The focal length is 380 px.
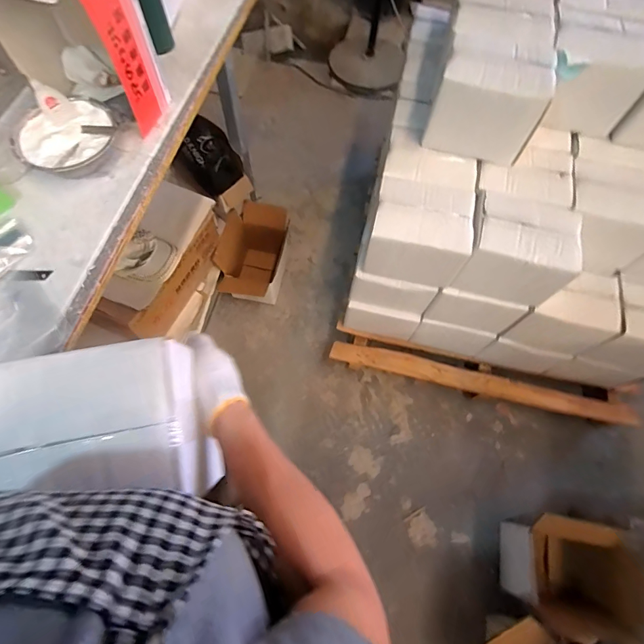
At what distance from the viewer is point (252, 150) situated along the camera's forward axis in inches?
70.48

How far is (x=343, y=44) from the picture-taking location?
208.1cm

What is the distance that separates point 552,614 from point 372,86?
221.0 centimetres

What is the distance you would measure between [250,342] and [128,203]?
2.652 feet

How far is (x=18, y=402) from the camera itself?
342mm

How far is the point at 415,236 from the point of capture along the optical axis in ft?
2.77

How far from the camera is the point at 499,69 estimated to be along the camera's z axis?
80.4cm

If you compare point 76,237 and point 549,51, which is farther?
point 549,51

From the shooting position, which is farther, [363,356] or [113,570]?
[363,356]

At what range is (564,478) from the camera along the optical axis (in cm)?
123.7

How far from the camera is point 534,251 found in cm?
83.4

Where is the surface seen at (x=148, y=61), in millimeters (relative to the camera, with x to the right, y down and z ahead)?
(-290, -436, 633)

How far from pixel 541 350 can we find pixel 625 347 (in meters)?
0.20

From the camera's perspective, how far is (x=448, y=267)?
0.90 meters

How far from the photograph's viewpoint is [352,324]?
1279 millimetres

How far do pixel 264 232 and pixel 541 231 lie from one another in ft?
2.89

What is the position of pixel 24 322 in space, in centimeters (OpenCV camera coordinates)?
(-43.1, 0.1, 54.8)

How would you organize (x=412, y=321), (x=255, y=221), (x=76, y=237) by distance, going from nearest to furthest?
(x=76, y=237)
(x=412, y=321)
(x=255, y=221)

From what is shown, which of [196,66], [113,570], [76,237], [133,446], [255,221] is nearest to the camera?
[113,570]

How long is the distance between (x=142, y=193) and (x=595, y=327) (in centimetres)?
107.8

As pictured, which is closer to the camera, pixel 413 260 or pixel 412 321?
pixel 413 260

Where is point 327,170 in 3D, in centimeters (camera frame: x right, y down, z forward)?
(2.7, -70.6, 177.7)

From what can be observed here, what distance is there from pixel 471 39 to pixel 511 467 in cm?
120.0
